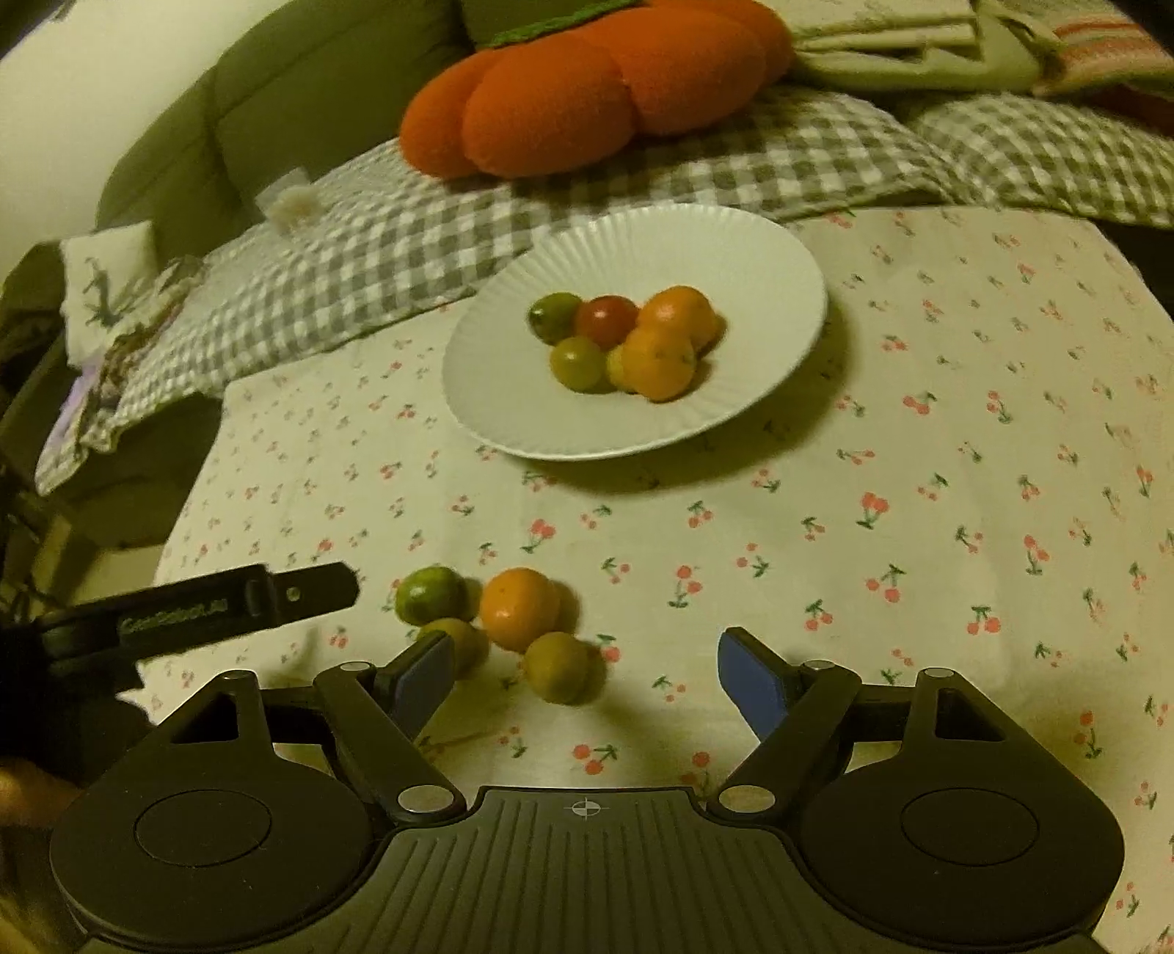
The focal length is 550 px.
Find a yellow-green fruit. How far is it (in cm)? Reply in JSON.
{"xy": [556, 660], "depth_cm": 19.9}
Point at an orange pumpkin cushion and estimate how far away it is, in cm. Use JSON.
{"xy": [564, 100], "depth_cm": 29.5}
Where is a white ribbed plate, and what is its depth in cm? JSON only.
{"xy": [756, 273], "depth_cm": 27.3}
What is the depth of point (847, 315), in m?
0.272
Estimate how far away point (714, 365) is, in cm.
25.9
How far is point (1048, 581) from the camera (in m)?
0.160
